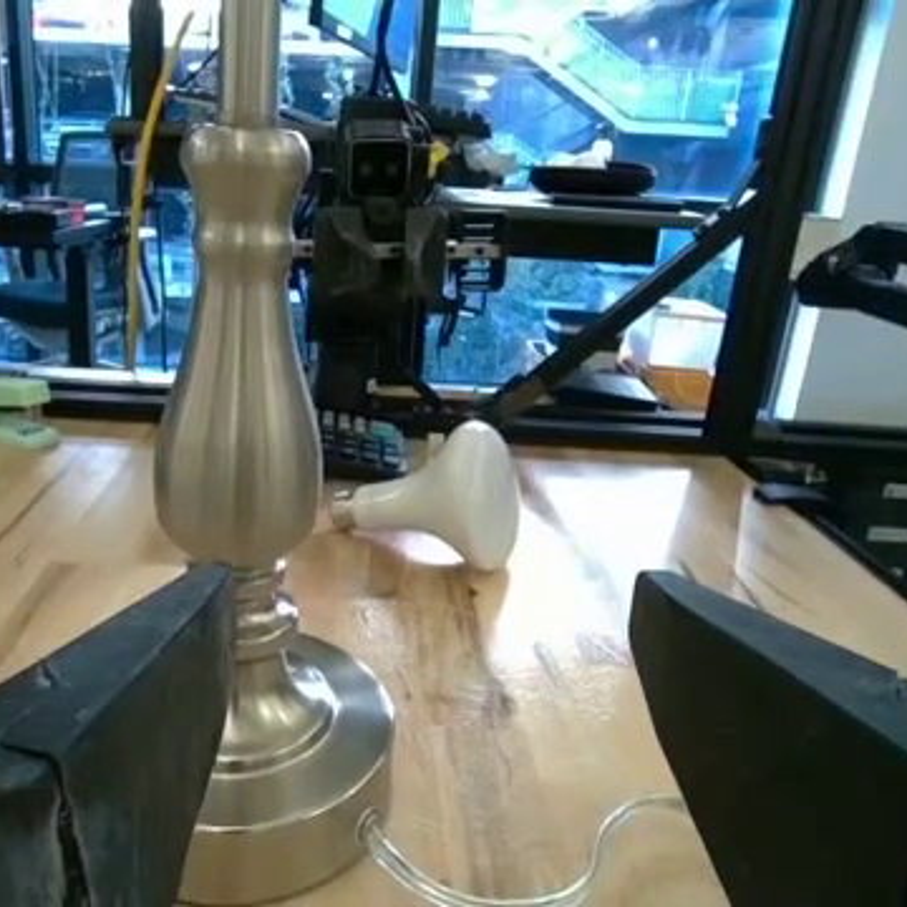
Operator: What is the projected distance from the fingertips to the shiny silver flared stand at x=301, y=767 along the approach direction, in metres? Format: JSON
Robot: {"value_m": 0.154}
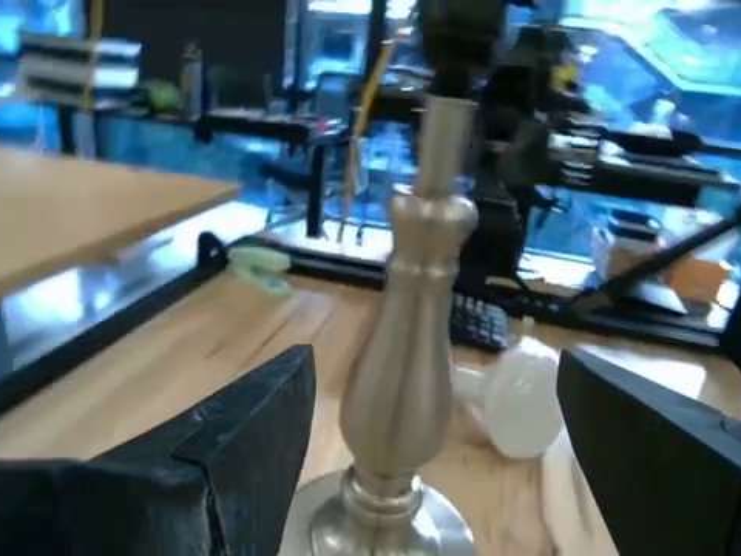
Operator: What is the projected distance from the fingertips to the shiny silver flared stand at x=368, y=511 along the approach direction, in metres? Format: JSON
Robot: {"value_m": 0.123}
